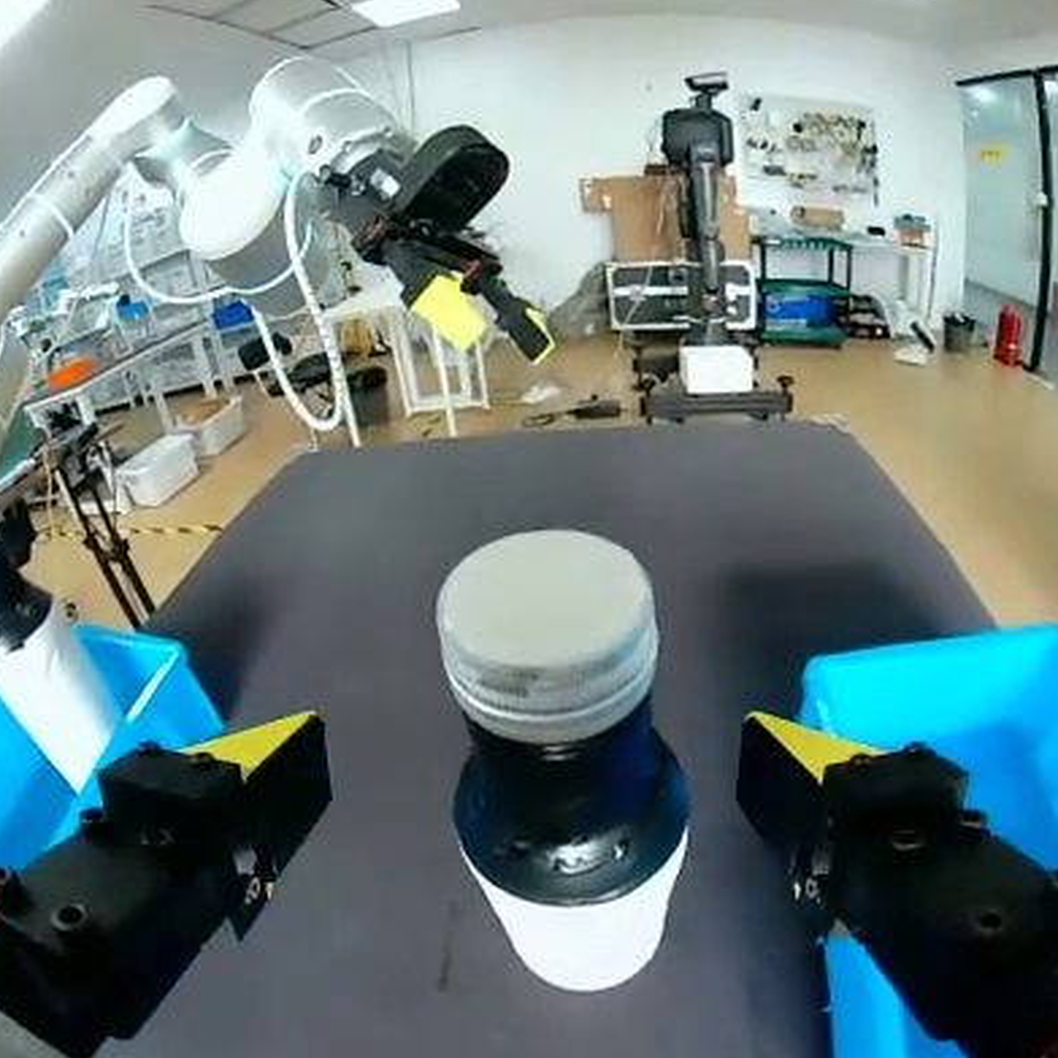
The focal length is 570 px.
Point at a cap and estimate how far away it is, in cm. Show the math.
Position in the image: (545, 610)
Opposite edges: (439, 637), (656, 637)
Size in pixels = 656 − 439 = 217 px
Physical size ≈ 3.8 cm
Distance from the camera = focal length × physical size / size in pixels = 570 × 3.8 / 217 = 10.0 cm
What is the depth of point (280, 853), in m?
0.079
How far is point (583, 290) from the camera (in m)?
3.882
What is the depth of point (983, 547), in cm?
156.3
